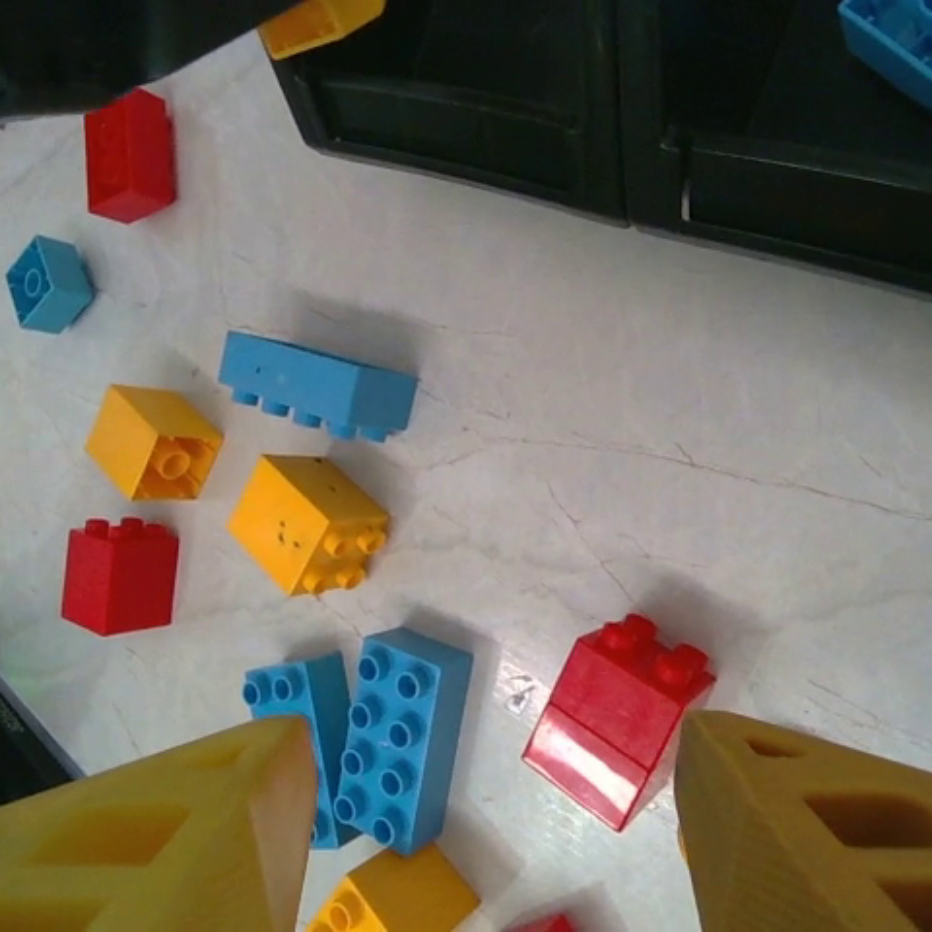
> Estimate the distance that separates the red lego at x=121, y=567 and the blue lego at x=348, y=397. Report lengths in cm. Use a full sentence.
A straight line from the red lego at x=121, y=567 to the blue lego at x=348, y=397 would be 13.9cm long.
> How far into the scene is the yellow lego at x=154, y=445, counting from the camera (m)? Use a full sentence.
The distance between the lens and the yellow lego at x=154, y=445 is 0.290m.
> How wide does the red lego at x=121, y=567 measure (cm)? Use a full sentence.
The width across the red lego at x=121, y=567 works out to 4.2cm.
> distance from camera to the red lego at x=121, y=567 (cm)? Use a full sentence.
The range from the camera to the red lego at x=121, y=567 is 30.6cm.
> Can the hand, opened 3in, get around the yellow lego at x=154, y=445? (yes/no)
yes
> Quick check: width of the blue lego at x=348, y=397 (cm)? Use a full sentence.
The real width of the blue lego at x=348, y=397 is roughly 2.4cm.
